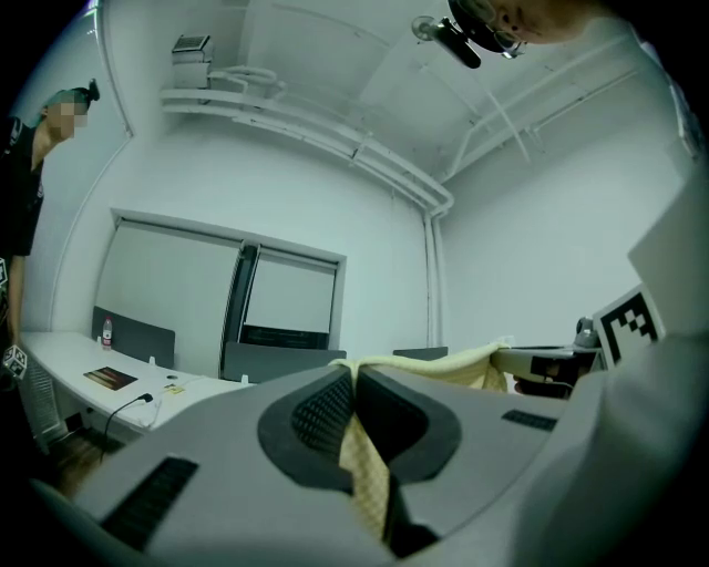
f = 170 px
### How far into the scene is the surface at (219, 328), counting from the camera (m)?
0.962 m.

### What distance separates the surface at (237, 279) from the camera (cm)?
115.3 cm.

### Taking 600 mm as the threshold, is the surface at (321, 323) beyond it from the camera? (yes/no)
Yes.

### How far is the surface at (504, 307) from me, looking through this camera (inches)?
50.3 in.

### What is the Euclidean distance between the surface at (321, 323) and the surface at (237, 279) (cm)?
76.7 cm.

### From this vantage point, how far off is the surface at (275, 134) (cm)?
133.2 cm.

